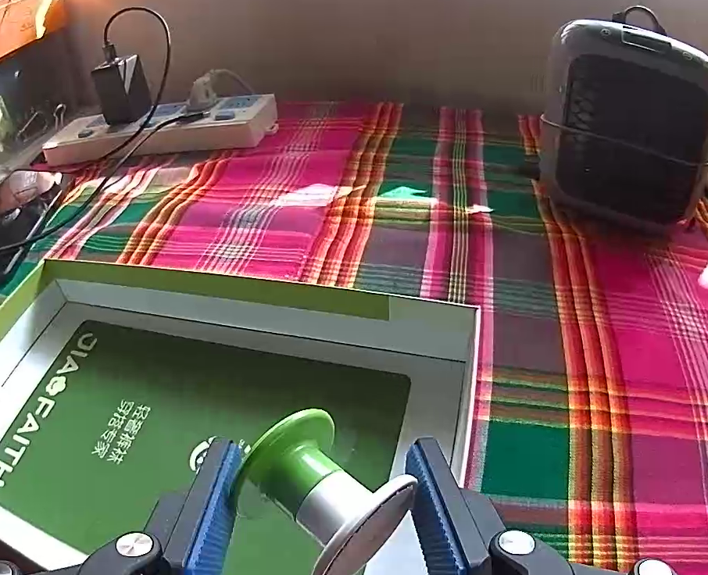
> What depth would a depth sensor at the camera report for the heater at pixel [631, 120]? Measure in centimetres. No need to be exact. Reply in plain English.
The camera is 25 cm from the heater at pixel [631, 120].
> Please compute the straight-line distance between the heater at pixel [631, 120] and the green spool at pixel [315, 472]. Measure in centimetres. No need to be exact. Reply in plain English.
Around 27 cm, point to point.
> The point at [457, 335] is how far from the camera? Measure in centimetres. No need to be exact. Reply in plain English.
20 cm.
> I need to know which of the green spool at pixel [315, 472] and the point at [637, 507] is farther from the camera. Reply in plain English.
The farther one is the point at [637, 507].
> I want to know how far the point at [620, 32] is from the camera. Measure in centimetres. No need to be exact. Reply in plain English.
Estimated at 23 cm.
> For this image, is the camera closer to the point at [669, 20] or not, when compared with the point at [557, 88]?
No
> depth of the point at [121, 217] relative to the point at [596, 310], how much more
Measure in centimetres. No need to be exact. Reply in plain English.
About 9 cm.
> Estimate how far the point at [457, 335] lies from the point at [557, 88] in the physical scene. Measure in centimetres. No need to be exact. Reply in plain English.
Around 18 cm, point to point.
